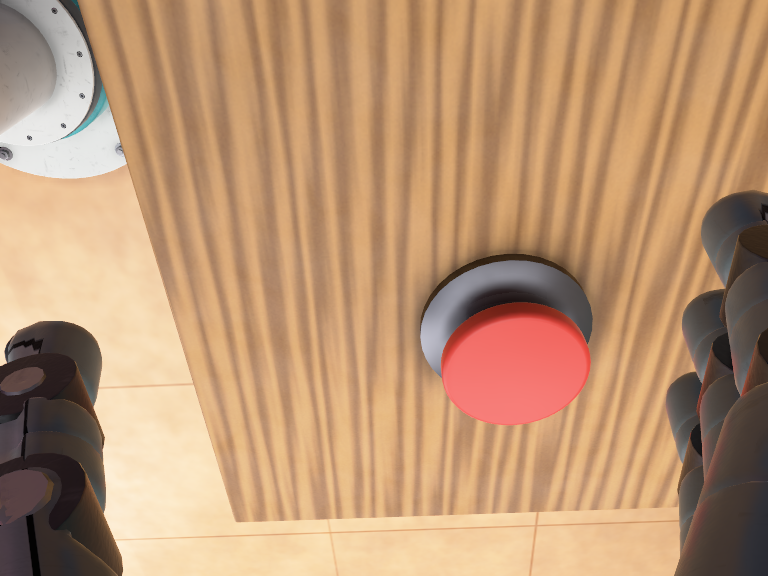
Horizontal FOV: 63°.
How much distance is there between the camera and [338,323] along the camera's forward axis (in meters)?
0.420

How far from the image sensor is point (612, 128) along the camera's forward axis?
13.60 inches

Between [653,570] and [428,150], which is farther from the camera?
[653,570]

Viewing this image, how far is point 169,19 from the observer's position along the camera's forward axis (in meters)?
0.315

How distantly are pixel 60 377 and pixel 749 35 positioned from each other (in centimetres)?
35.1

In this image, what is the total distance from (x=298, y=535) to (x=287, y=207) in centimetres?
168.3

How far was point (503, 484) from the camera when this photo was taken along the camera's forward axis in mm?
510

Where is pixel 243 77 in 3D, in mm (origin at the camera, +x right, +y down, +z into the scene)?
(-74, -111, 331)

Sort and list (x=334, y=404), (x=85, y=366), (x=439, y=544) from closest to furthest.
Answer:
(x=85, y=366), (x=334, y=404), (x=439, y=544)

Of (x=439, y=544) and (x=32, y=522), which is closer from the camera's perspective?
(x=32, y=522)

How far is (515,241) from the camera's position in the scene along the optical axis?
1.263ft

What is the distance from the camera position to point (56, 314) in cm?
140.8

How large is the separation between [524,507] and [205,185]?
366mm

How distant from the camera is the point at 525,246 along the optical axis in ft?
1.269

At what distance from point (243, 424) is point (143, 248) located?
946 mm

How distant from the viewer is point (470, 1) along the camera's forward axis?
0.310 metres

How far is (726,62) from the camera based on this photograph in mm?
326

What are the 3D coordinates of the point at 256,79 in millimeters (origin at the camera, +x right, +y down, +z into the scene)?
(-67, -110, 331)

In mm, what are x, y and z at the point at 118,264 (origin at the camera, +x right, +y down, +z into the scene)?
(-563, -50, 1334)

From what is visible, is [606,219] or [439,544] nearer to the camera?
[606,219]

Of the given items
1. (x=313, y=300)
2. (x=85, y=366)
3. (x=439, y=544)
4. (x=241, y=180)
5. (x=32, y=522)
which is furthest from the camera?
(x=439, y=544)

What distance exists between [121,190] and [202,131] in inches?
39.00

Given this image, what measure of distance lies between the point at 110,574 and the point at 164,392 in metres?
1.564
